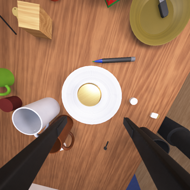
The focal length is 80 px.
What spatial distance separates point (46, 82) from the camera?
0.30 m

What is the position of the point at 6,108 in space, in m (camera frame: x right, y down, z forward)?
(-0.334, 0.052, 0.297)

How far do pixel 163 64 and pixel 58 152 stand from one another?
57.6 cm

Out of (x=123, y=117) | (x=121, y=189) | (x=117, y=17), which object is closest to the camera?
(x=117, y=17)

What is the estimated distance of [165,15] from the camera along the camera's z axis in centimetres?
23.1

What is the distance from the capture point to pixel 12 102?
0.29m

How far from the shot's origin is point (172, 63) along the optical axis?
271 mm

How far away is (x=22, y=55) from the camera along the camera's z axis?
286mm

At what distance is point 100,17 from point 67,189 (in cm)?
81.0

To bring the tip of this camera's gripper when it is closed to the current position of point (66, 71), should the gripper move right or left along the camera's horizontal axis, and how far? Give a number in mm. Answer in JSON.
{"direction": "left", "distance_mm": 108}

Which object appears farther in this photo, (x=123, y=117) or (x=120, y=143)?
(x=120, y=143)

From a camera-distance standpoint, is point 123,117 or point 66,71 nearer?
point 66,71

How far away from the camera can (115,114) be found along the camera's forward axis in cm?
32.3

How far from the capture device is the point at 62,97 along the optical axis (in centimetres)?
29.4

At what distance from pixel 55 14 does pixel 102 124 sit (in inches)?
16.73

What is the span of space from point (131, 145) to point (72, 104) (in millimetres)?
319

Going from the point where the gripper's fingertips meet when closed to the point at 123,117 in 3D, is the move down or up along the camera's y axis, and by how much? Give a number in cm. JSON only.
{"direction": "down", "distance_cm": 5.3}

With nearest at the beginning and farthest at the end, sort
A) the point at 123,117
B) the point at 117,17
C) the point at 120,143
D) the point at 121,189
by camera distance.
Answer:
1. the point at 117,17
2. the point at 123,117
3. the point at 120,143
4. the point at 121,189

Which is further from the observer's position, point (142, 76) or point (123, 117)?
point (123, 117)

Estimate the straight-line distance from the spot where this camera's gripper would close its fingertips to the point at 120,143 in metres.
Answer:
0.32

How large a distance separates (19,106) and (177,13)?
627 mm

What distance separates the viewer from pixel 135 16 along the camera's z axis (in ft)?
0.77

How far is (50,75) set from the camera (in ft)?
0.98

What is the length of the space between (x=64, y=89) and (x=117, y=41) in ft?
0.81

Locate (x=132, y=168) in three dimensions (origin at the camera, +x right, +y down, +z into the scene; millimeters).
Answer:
(185, 360, 384)

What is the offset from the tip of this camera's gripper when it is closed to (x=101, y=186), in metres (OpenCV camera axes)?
(0.033, 0.455, 0.304)

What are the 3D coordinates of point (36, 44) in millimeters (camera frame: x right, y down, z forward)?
(-205, -175, 276)
